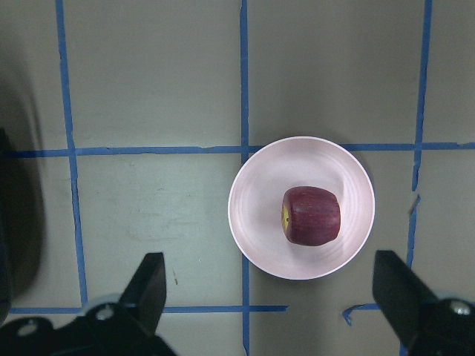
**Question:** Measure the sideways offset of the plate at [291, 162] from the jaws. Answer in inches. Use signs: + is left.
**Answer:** -1.9

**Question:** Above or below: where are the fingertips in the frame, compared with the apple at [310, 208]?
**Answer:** Below.

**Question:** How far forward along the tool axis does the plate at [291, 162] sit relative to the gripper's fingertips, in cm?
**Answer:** 32.6

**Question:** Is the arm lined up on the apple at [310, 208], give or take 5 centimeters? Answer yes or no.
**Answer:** No.

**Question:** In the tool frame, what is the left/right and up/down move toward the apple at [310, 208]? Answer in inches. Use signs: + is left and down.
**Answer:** -2.5, 2.0

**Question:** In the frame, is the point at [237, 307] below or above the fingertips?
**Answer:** Below.

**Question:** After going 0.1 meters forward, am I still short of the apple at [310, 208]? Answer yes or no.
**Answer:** Yes.

